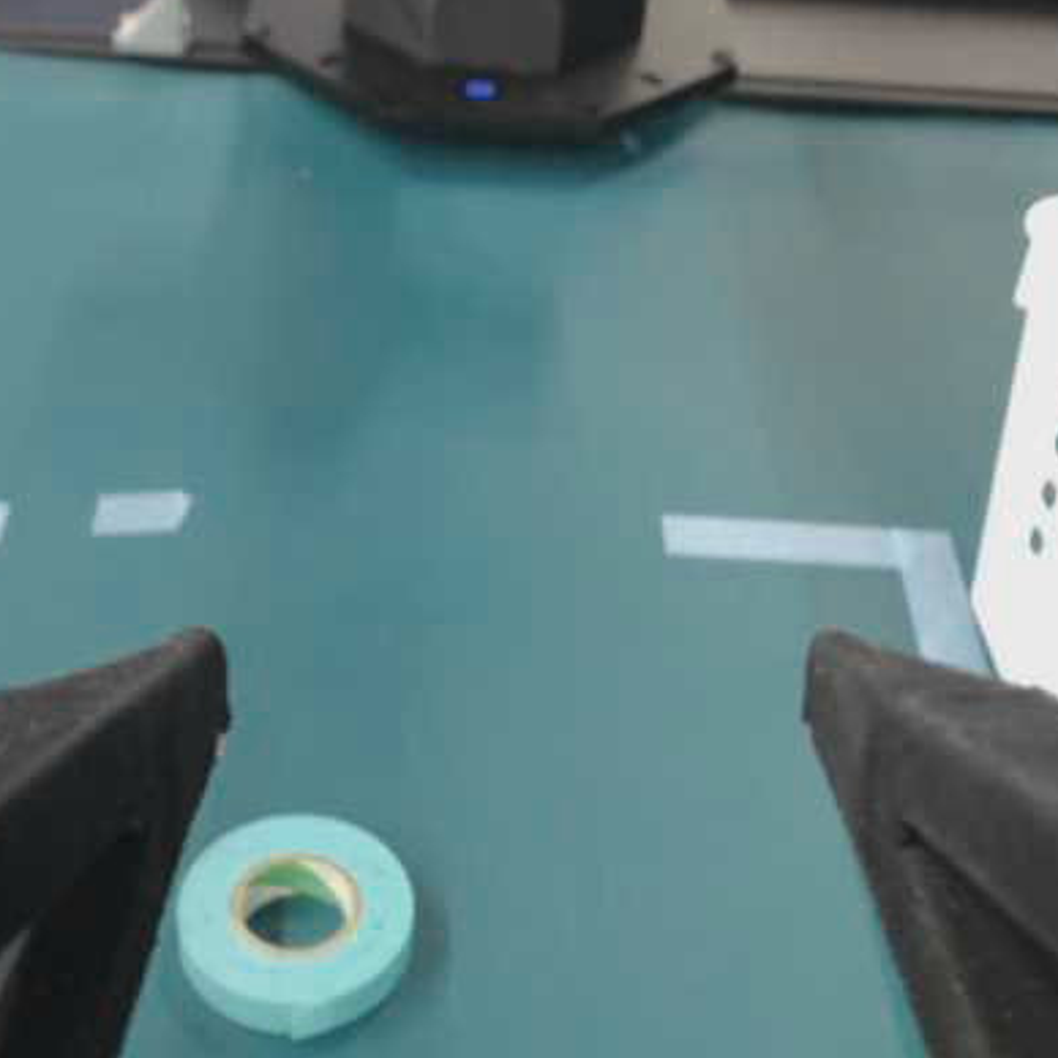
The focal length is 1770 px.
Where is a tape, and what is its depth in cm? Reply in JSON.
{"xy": [298, 991], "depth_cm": 38.3}
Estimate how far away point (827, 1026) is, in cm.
39.7
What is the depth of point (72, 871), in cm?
11.7
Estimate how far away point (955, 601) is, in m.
0.509
